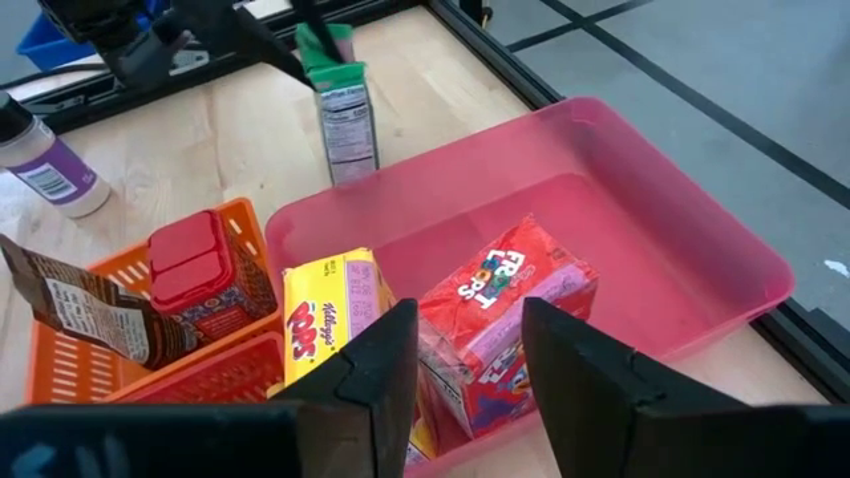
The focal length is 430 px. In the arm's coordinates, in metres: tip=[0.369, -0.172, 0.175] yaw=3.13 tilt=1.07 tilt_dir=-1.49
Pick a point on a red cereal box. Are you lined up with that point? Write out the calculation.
Red cereal box: at (511, 299)
Going straight down, the gripper lands at: (488, 438)
Offset right in the image ≈ 0.014 m
Offset up in the image ≈ 0.031 m
Image right, in the arm's axes = (cos(yaw), sin(yaw)) = (cos(3.13), sin(3.13)) = (-1.000, 0.012)
Image up, in the arm's axes = (-sin(yaw), cos(yaw)) = (-0.012, -1.000)
Move = offset right × image right + offset up × image up = 0.014 × (-1.000, 0.012) + 0.031 × (-0.012, -1.000) = (-0.014, -0.031) m
Target = tip + move = (0.369, -0.172) + (-0.014, -0.031) = (0.355, -0.203) m
Length of the move = √((-0.014)² + (-0.031)²) = 0.034 m
Lined up (within 0.02 m)? 0.034 ≥ 0.02, so no
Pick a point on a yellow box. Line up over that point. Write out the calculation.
Yellow box: at (326, 337)
Going straight down, the gripper lands at: (488, 438)
Offset right in the image ≈ -0.055 m
Offset up in the image ≈ 0.019 m
Image right, in the arm's axes = (cos(yaw), sin(yaw)) = (cos(3.13), sin(3.13)) = (-1.000, 0.012)
Image up, in the arm's axes = (-sin(yaw), cos(yaw)) = (-0.012, -1.000)
Move = offset right × image right + offset up × image up = -0.055 × (-1.000, 0.012) + 0.019 × (-0.012, -1.000) = (0.055, -0.020) m
Target = tip + move = (0.369, -0.172) + (0.055, -0.020) = (0.424, -0.192) m
Length of the move = √(0.055² + (-0.020)²) = 0.059 m
Lined up already (within 0.02 m)? 0.059 ≥ 0.02, so no
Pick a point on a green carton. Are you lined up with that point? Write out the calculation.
Green carton: at (343, 121)
Going straight down, the gripper lands at: (488, 438)
Offset right in the image ≈ -0.088 m
Offset up in the image ≈ 0.218 m
Image right, in the arm's axes = (cos(yaw), sin(yaw)) = (cos(3.13), sin(3.13)) = (-1.000, 0.012)
Image up, in the arm's axes = (-sin(yaw), cos(yaw)) = (-0.012, -1.000)
Move = offset right × image right + offset up × image up = -0.088 × (-1.000, 0.012) + 0.218 × (-0.012, -1.000) = (0.085, -0.219) m
Target = tip + move = (0.369, -0.172) + (0.085, -0.219) = (0.454, -0.391) m
Length of the move = √(0.085² + (-0.219)²) = 0.235 m
Lined up (within 0.02 m)? 0.235 ≥ 0.02, so no
